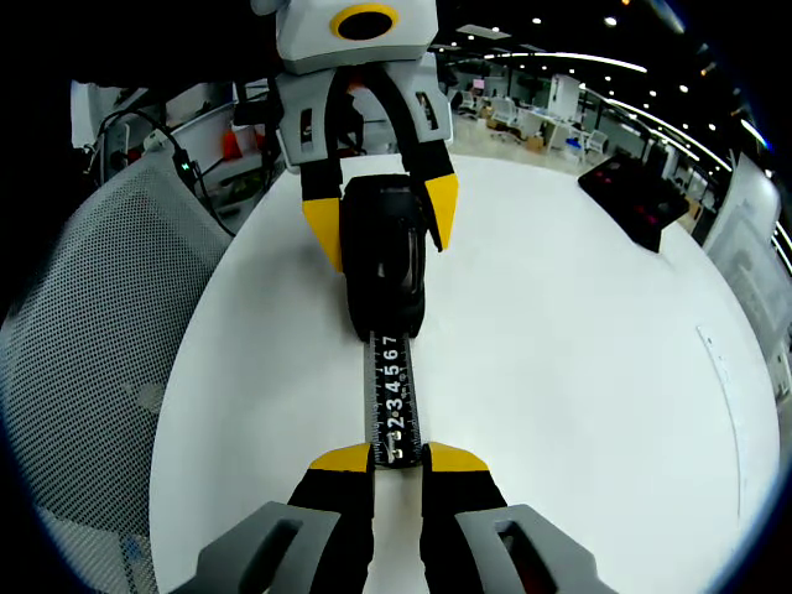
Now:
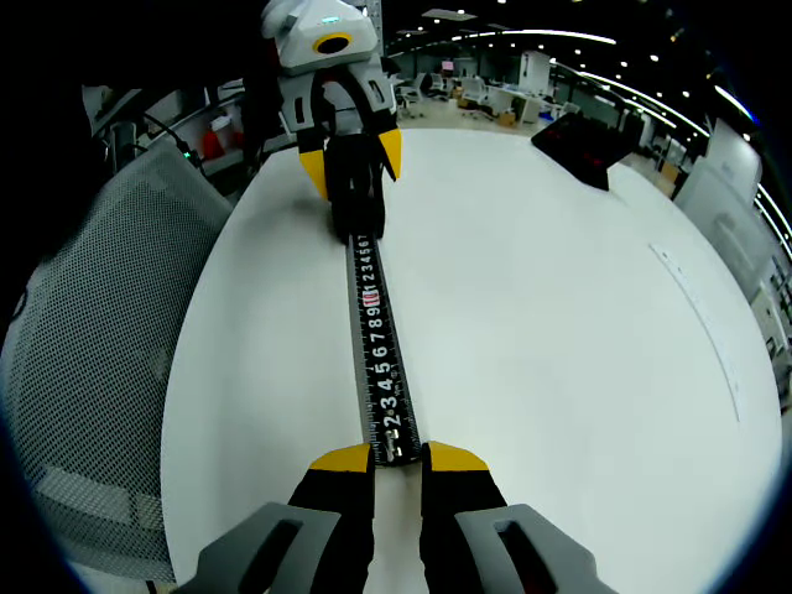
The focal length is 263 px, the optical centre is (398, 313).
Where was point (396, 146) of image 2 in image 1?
[449, 203]
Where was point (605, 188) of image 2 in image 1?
[655, 250]
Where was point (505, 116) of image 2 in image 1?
[533, 141]
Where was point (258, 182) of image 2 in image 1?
[264, 207]
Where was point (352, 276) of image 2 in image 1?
[368, 404]
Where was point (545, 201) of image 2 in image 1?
[604, 276]
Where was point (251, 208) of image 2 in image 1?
[250, 246]
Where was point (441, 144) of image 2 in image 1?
[483, 180]
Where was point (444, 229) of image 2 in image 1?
[495, 327]
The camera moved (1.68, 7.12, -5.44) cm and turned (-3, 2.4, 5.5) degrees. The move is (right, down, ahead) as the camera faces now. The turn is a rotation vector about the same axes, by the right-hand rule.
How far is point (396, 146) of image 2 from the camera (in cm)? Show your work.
Same point in image 1: (449, 203)
Lens distortion: too large to triangulate
Depth ≈ 20.0 cm
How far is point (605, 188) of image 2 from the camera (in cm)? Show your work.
Same point in image 1: (655, 250)
Lens distortion: too large to triangulate
Depth ≈ 32.1 cm
